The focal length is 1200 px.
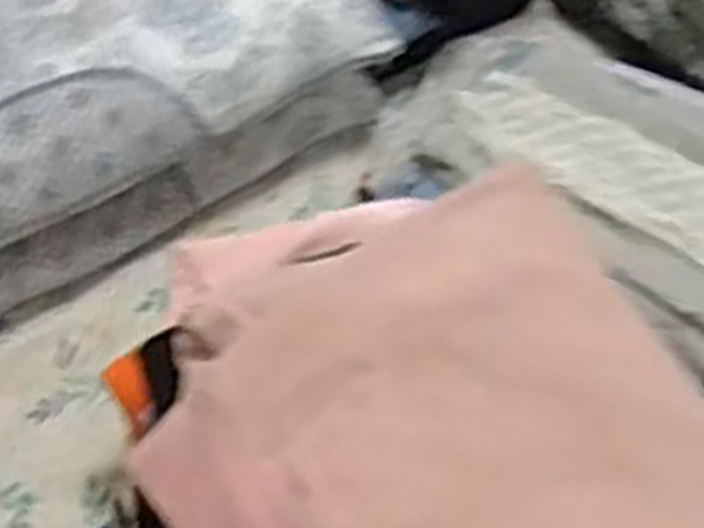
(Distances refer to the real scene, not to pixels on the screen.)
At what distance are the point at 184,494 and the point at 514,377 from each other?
0.18 meters

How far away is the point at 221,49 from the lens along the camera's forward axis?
93.6 centimetres

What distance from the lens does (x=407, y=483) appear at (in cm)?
62.8

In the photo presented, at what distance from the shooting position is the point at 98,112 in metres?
0.90

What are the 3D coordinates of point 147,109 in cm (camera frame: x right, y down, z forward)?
(-15.9, -11.9, 90.6)

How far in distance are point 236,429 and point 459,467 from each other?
0.382 feet

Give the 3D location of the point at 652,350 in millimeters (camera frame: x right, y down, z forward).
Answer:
(162, 46, 696)

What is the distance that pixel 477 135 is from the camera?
98.9 cm

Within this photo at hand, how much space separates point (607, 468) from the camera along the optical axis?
64.5 centimetres

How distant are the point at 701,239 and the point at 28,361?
54.3 cm

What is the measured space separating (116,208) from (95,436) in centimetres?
18.3

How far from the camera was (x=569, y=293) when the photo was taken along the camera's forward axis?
69.1 cm

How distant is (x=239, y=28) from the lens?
0.94m

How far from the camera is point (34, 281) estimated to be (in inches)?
36.82

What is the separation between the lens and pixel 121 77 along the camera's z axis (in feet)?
2.99

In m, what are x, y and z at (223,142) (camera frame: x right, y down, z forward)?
(-0.109, -0.102, 0.995)
